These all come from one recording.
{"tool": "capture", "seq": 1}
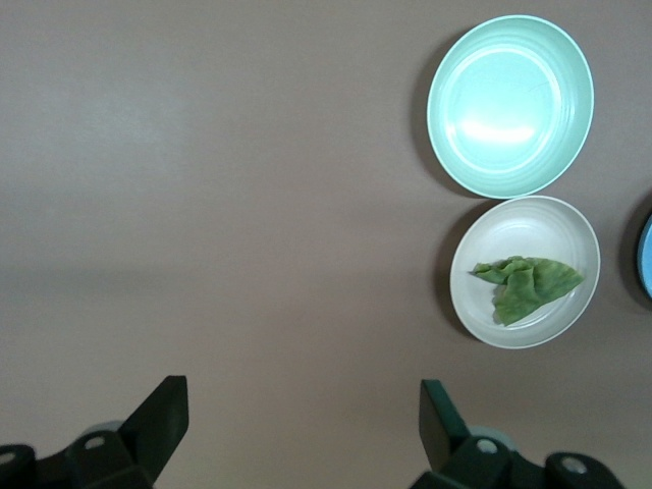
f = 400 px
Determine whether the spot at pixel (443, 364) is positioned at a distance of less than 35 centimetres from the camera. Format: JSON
{"estimate": false}
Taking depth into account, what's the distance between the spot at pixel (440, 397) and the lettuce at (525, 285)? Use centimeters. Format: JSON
{"estimate_cm": 41.7}
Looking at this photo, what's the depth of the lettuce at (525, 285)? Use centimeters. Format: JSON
{"estimate_cm": 49.3}
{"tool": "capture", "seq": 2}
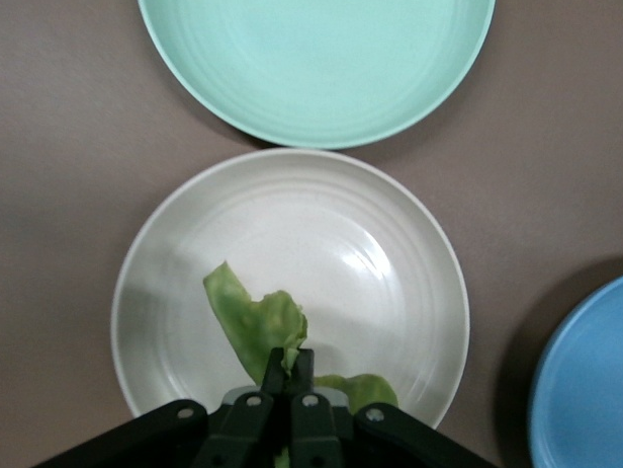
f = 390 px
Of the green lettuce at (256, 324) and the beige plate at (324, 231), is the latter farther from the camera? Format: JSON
{"estimate": true}
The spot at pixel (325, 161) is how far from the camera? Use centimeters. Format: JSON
{"estimate_cm": 21.8}
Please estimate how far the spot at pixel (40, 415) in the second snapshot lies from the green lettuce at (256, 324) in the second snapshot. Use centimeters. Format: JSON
{"estimate_cm": 16.3}
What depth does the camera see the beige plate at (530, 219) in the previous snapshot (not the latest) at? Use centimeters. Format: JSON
{"estimate_cm": 49.4}
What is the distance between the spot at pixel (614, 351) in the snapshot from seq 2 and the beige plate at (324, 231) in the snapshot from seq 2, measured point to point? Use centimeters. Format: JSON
{"estimate_cm": 20.2}
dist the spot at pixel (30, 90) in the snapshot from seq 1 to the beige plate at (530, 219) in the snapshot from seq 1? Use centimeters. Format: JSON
{"estimate_cm": 58.9}
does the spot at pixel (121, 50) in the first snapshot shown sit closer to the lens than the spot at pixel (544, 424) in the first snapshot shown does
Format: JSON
{"estimate": true}
